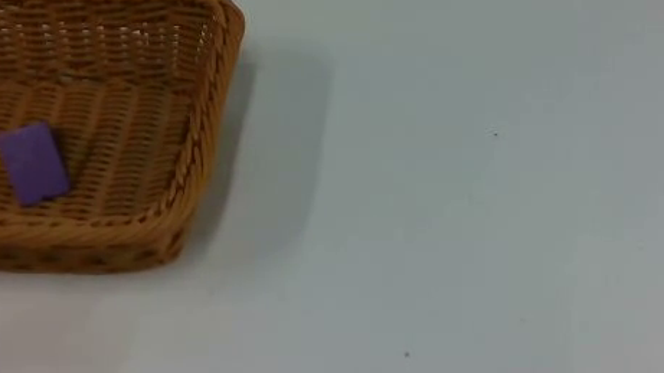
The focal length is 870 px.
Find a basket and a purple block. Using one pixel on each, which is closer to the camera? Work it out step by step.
Basket: at (126, 65), depth ≈ 56.6 cm
Purple block: at (32, 159), depth ≈ 48.7 cm
Depths: 48.7 < 56.6
Answer: purple block
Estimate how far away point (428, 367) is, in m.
0.438
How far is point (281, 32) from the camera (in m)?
0.625
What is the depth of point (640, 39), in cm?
60.9
